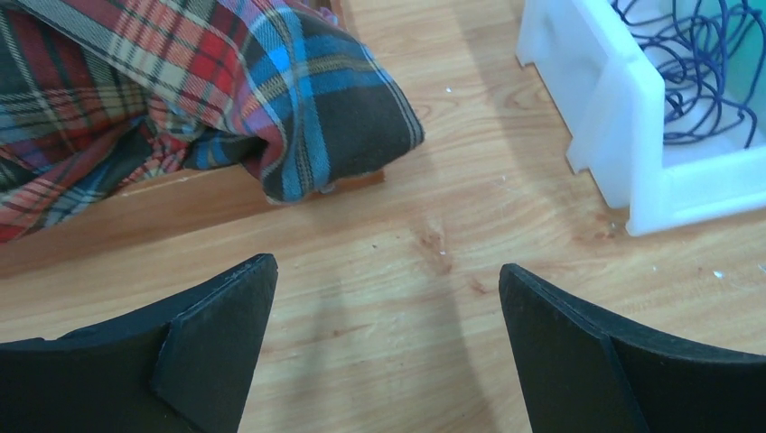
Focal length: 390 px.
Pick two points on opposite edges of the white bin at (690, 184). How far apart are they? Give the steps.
Real span: about 16.0 cm
Edges: (520, 31), (731, 214)
Apparent span = sqrt((731 - 520)^2 + (214 - 31)^2) = 279 px
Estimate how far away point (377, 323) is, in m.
0.199
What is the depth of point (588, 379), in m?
0.083
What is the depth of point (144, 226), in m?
0.226
